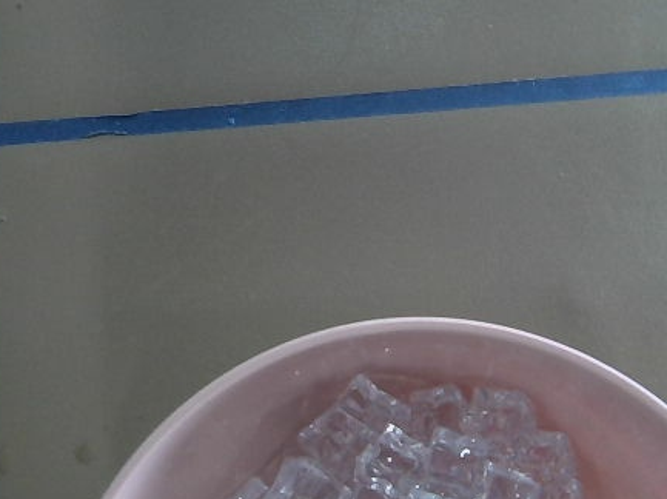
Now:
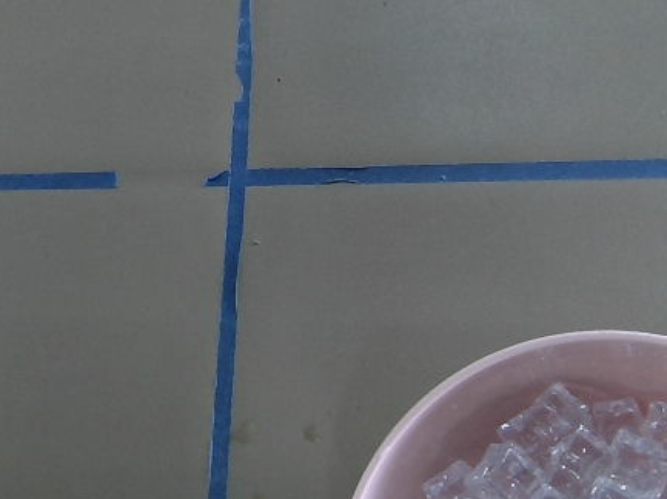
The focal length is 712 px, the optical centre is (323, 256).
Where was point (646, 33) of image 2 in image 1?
out of view
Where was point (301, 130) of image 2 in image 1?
[50, 70]
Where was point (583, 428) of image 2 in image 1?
[393, 430]
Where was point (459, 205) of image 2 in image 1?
[253, 155]
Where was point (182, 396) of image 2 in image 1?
out of view
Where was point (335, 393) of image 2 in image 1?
[111, 402]
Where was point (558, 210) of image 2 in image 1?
[371, 153]
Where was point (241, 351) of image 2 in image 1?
out of view
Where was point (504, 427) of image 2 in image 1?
[303, 434]
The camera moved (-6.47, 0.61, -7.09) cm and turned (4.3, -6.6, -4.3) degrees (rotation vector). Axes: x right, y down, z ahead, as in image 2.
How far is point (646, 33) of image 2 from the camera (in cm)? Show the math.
Same point in image 1: out of view, so can't triangulate
Depth ≈ 38.2 cm
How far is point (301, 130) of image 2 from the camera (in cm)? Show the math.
Same point in image 1: (50, 70)
Lens distortion: small
Without the rotation = (50, 70) rotated by (-4.3, 6.6, 4.3) degrees = (156, 116)
Shift in x = 156 − 301 = -145 px
Pixels from centre = 156 − 323 = -167 px
Depth = (focal length × move right − pixels from centre × move ahead) / shift = (712 × (-6.47) − (-167) × (-7.09)) / (-145) = (-4606.64 − 1184.03) / (-145) = -5790.67 / (-145) = 39.9 cm
